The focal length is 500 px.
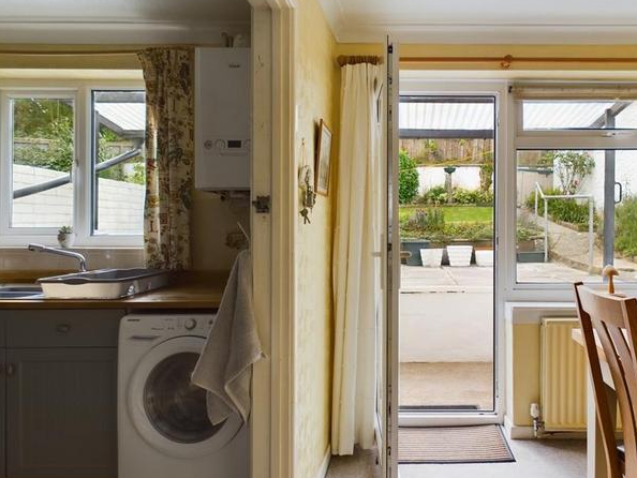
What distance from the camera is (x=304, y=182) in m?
2.07

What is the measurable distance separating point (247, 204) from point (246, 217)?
10 centimetres

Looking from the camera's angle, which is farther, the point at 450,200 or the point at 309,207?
the point at 450,200

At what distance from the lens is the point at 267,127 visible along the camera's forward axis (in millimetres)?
1854

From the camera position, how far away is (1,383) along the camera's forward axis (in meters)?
2.53

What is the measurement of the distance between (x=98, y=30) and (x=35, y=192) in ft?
3.45

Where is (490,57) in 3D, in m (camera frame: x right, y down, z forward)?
(1.02, -1.08, 2.79)

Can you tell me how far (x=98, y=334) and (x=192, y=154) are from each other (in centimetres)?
103

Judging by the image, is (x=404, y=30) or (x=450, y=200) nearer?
(x=404, y=30)

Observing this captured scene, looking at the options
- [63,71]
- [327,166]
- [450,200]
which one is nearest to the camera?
[327,166]

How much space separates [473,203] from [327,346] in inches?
64.3

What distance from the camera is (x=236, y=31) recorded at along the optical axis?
2960mm

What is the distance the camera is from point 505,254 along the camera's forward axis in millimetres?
2981

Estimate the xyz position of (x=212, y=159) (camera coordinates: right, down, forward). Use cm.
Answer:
(-47, -38, 245)

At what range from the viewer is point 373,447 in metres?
2.89

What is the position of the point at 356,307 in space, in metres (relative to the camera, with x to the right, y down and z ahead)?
(0.23, 0.37, 2.81)

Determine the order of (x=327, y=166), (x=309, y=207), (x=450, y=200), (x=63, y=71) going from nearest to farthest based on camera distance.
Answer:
(x=309, y=207) → (x=327, y=166) → (x=63, y=71) → (x=450, y=200)

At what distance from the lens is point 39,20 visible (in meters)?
3.08

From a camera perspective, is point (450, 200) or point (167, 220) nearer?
point (167, 220)

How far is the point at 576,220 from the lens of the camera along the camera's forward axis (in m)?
2.97

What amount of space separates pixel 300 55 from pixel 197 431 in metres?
1.61

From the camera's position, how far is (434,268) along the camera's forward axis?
4593 mm

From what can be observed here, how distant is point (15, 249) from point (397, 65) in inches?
97.5
